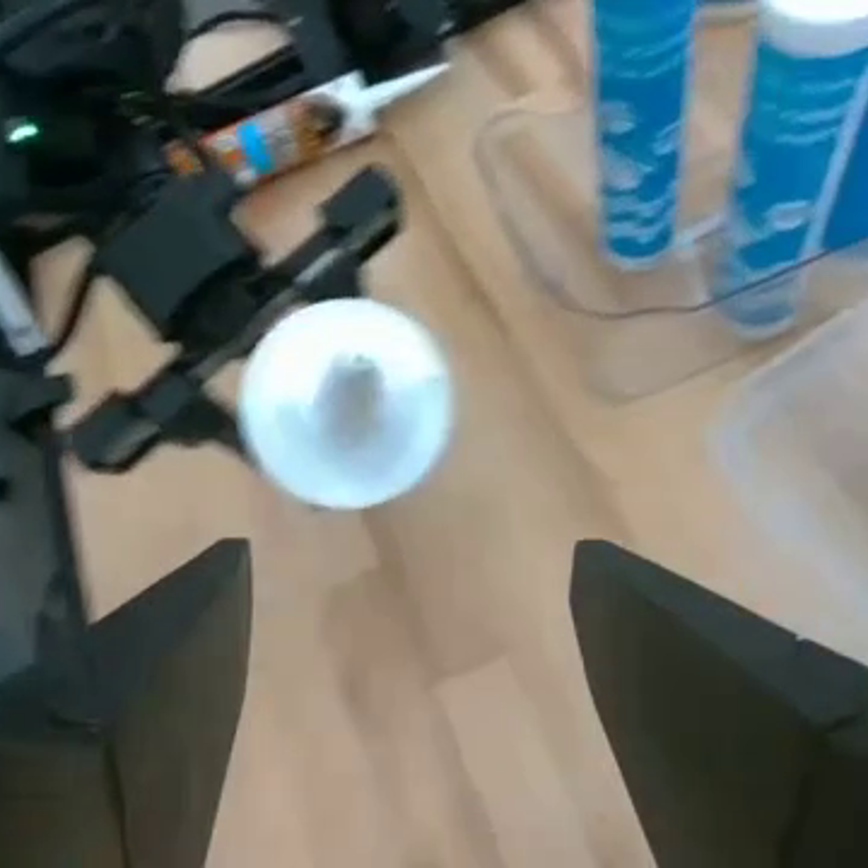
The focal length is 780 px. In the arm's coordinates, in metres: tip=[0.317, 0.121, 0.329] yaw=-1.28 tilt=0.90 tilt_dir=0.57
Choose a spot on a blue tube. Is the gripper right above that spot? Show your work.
Blue tube: at (628, 227)
Spot straight below the gripper: (585, 776)
Offset right in the picture ~ 0.071 m
Offset up in the picture ~ 0.302 m
Picture right, in the arm's axes = (cos(yaw), sin(yaw)) = (cos(-1.28), sin(-1.28)) = (0.287, -0.958)
Picture up, in the arm's axes = (-sin(yaw), cos(yaw)) = (0.958, 0.287)
Move = offset right * picture right + offset up * picture up = 0.071 * (0.287, -0.958) + 0.302 * (0.958, 0.287) = (0.310, 0.019) m
Goal = tip + move = (0.317, 0.121) + (0.310, 0.019) = (0.627, 0.140) m
Length of the move = sqrt(0.310**2 + 0.019**2) = 0.311 m
Lined up (within 0.02 m)? 0.311 >= 0.02, so no
